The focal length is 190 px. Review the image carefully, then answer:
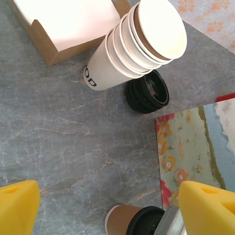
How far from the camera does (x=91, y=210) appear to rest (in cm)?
33.4

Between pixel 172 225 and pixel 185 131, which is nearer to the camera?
pixel 172 225

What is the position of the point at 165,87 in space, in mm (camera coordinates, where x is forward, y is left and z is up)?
(429, -105, 67)

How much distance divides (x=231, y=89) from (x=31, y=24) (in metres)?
0.683

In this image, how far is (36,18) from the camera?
0.311m

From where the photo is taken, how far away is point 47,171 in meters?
0.305

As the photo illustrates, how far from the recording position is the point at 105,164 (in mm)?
367

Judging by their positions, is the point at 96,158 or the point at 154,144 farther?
the point at 154,144

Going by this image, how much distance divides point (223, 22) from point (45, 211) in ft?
2.370

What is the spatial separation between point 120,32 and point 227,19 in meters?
0.539

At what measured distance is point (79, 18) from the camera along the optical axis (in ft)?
1.193

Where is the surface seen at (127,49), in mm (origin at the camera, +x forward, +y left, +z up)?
(252, -12, 88)

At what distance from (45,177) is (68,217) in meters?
0.077

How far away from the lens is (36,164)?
0.977ft

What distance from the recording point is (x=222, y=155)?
0.327 metres

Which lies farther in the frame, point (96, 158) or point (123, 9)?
point (123, 9)

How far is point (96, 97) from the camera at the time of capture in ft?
1.260
